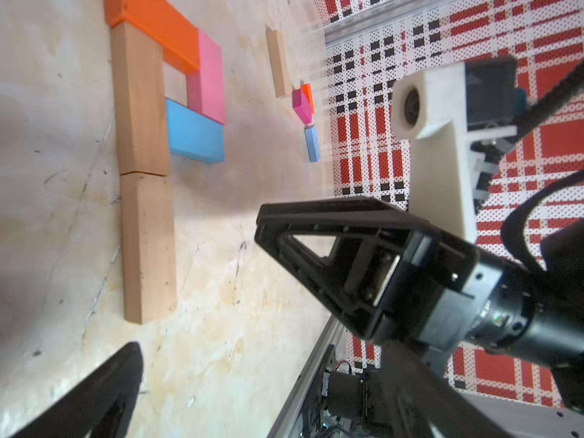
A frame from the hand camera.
How much reach is still needed along the approach axis to get level with the light blue block at column 311, row 133?
a. 27.0 inches
b. 16.2 inches
Answer:
b.
Hey, is the hand aimed at the light blue block at column 311, row 133 to within about 1.5 inches?
a. No
b. Yes
Answer:
a.
Compute the distance along the gripper's forward axis from the finger tips to the long orange brick at column 153, row 15.
a. 2.3 inches
b. 9.0 inches
c. 18.0 inches
d. 4.5 inches
Answer:
d.
Teleop check — nudging the hand 10 inches forward, would it still be short of the magenta block at column 204, row 83?
a. Yes
b. No
Answer:
b.
What's the sideways correction so the jaws line up with the magenta block at column 204, row 83?
a. right 1.6 inches
b. left 1.6 inches
Answer:
b.
To point the jaws dead-on at the long orange brick at column 153, row 15, how much should they move horizontally and vertically in the gripper's frame?
a. right 2.5 inches, down 4.8 inches
b. left 2.5 inches, down 4.8 inches
c. right 2.5 inches, up 4.8 inches
d. left 2.5 inches, up 4.8 inches
Answer:
d.
